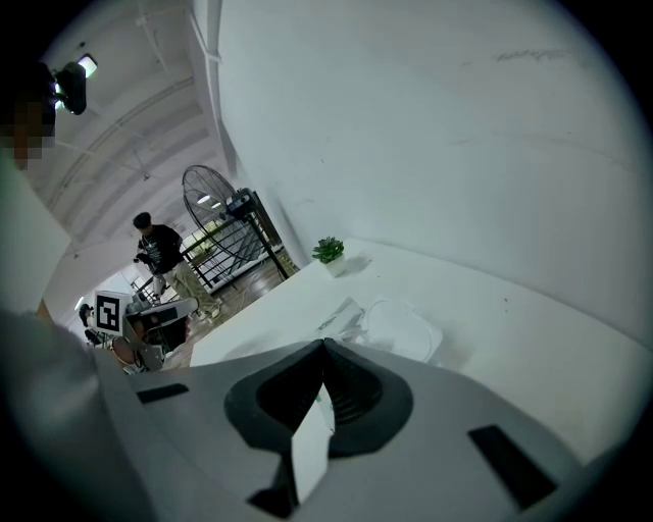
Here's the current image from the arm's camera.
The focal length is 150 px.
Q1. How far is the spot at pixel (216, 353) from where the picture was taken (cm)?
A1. 28.5 cm

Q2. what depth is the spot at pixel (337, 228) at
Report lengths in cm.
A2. 56.1 cm

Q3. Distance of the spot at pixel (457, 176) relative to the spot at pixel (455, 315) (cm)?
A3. 19.6 cm

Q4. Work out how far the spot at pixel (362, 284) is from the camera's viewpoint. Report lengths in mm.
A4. 300 mm

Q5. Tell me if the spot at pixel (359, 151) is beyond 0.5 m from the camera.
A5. No

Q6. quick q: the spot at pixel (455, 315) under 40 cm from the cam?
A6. Yes

